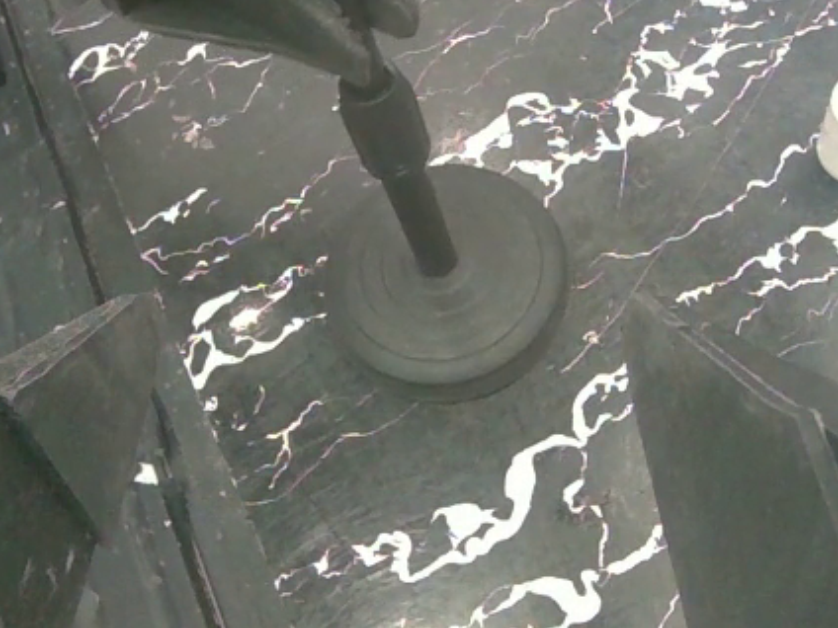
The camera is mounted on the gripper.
<question>Along the approach axis, how far is the base disc ahead of the jaws in inches?</question>
<answer>The remaining forward travel before the fingers are even with the base disc is 4 inches.</answer>
<question>L/R offset to the base disc from the tips in inches?</question>
<answer>The left/right gap between the gripper fingers and the base disc measures 1 inch right.</answer>
